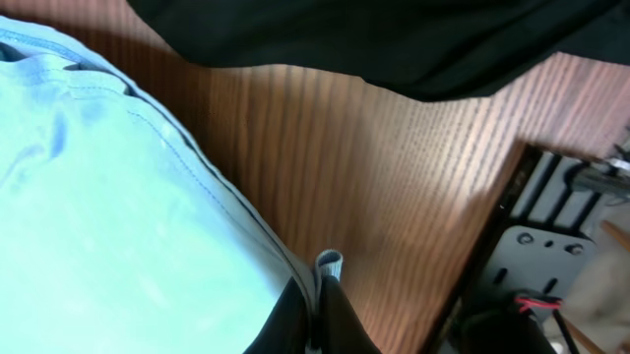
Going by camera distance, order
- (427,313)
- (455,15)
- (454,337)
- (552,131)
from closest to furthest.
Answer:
1. (455,15)
2. (552,131)
3. (454,337)
4. (427,313)

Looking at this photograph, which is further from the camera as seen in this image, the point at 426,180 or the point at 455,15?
the point at 426,180

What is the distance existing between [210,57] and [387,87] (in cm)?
11.2

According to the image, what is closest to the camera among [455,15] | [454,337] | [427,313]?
[455,15]

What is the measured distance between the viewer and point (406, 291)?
0.924ft

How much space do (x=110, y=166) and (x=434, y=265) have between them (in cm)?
25.3

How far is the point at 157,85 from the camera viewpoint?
0.710 feet

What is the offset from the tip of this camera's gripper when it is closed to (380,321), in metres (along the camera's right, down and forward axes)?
(0.064, 0.101, 0.203)

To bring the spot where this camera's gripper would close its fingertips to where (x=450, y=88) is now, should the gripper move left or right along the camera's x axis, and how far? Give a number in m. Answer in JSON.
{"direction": "right", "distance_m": 0.079}

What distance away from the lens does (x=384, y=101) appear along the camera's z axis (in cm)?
21.6

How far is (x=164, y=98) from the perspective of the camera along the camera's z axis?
0.722ft

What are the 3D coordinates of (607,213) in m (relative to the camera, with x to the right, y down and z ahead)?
(0.210, 0.027, 0.225)

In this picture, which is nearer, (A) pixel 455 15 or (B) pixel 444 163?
(A) pixel 455 15

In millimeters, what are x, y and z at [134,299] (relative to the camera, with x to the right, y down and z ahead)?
(-134, 93, 238)

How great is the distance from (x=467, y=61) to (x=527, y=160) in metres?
0.10

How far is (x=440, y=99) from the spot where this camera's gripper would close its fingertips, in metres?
0.14

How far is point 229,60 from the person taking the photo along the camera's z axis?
199 millimetres

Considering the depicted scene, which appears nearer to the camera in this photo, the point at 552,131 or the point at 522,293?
the point at 552,131

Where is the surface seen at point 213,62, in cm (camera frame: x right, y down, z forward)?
(-6.3, -7.2, 20.2)

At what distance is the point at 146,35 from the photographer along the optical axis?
204 mm

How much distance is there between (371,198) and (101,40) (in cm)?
21.4

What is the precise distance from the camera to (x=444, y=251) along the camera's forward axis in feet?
0.85

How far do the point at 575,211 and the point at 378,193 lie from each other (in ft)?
0.45

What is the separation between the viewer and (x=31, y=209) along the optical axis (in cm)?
22.0

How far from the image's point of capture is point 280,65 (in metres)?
0.21

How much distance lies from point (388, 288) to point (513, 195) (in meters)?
0.13

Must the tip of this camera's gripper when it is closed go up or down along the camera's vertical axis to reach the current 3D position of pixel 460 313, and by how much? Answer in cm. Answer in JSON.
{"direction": "down", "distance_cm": 7.7}
